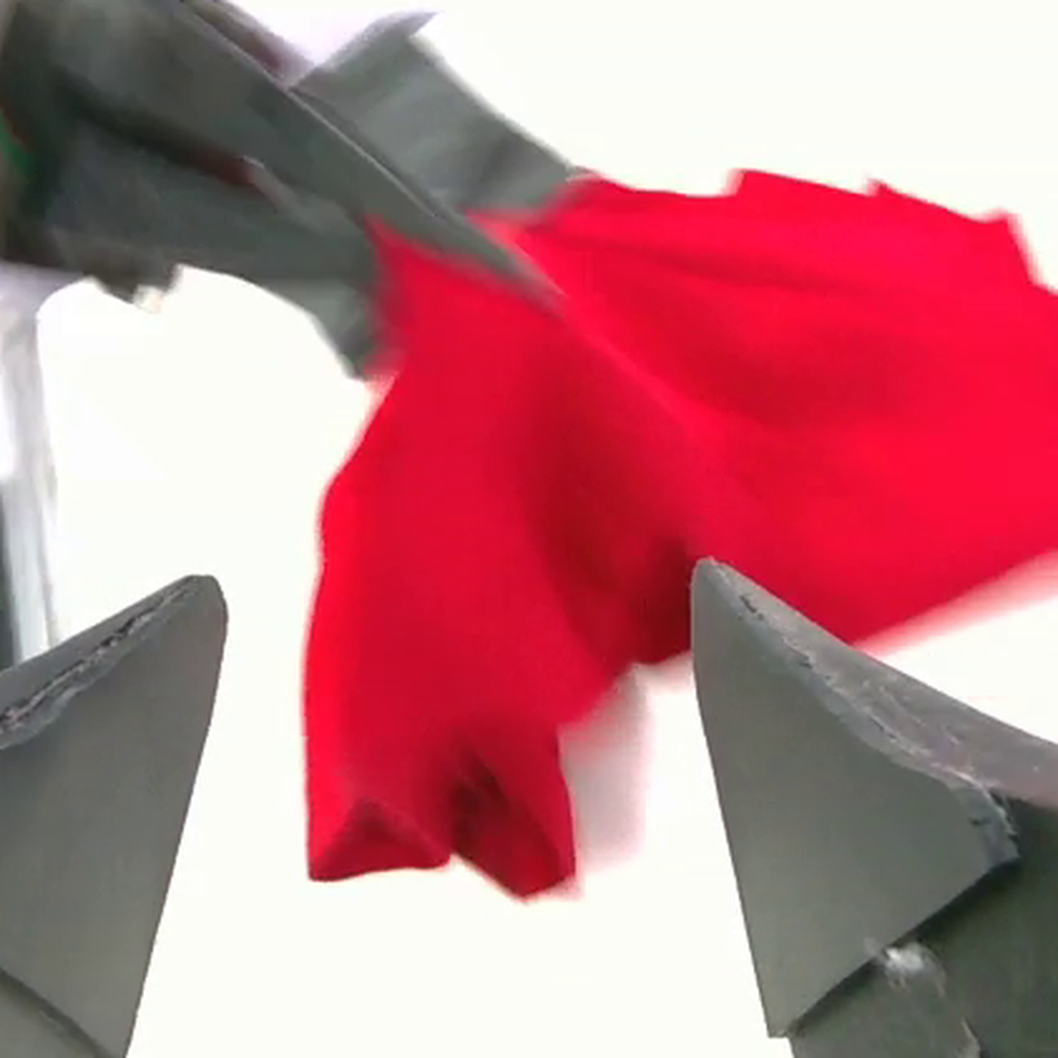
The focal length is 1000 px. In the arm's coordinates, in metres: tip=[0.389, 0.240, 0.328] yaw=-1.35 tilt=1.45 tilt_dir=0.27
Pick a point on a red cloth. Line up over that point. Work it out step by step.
Red cloth: at (790, 380)
Going straight down, the gripper lands at: (778, 893)
Gap right in the picture ~ 0.043 m
Gap up in the picture ~ 0.202 m
Picture right, in the arm's axes = (cos(yaw), sin(yaw)) = (cos(-1.35), sin(-1.35)) = (0.219, -0.976)
Picture up, in the arm's axes = (-sin(yaw), cos(yaw)) = (0.976, 0.219)
Move = gap right * picture right + gap up * picture up = 0.043 * (0.219, -0.976) + 0.202 * (0.976, 0.219) = (0.207, 0.002) m
New position = tip + move = (0.389, 0.240) + (0.207, 0.002) = (0.596, 0.242) m
Distance to move = sqrt(0.207**2 + 0.002**2) = 0.207 m
Lined up to begin with (within 0.02 m)? 0.207 >= 0.02, so no
